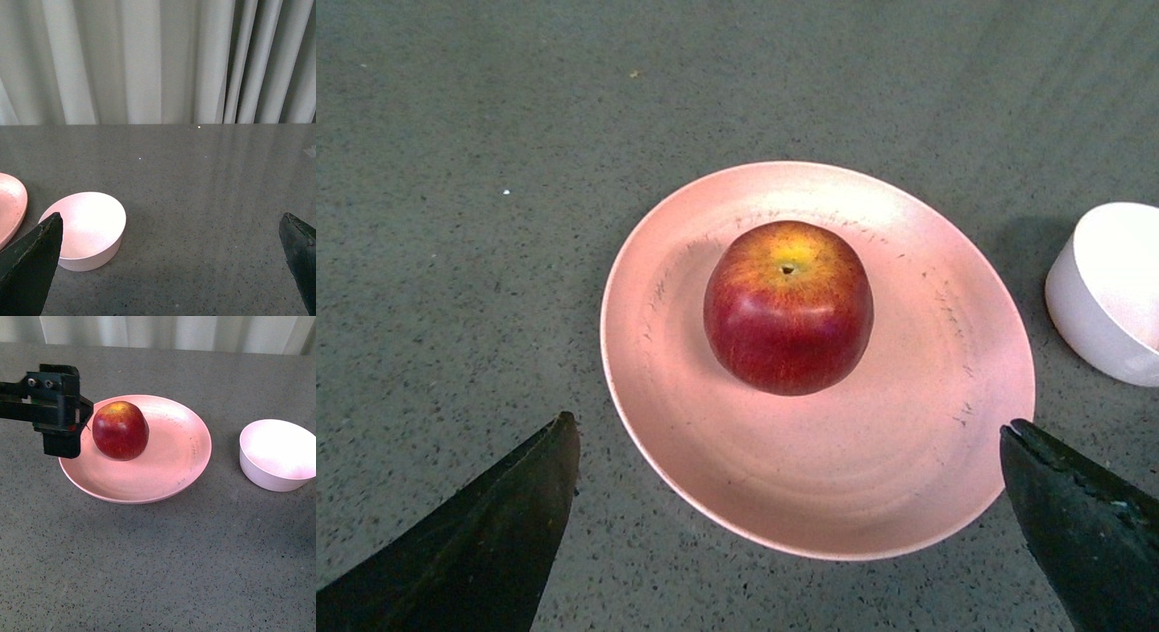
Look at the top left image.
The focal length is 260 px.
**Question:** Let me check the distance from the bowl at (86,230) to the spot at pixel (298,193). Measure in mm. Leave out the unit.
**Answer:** 378

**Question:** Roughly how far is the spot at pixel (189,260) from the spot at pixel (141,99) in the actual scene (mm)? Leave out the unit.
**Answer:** 448

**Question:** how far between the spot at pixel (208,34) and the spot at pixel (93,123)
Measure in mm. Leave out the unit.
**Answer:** 371

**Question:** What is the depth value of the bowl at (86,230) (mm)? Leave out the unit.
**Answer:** 397

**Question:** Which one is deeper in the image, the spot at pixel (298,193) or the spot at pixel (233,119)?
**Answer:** spot at pixel (233,119)

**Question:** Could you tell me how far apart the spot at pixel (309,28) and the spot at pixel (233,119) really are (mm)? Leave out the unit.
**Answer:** 262

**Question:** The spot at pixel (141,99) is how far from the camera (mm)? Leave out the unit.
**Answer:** 686

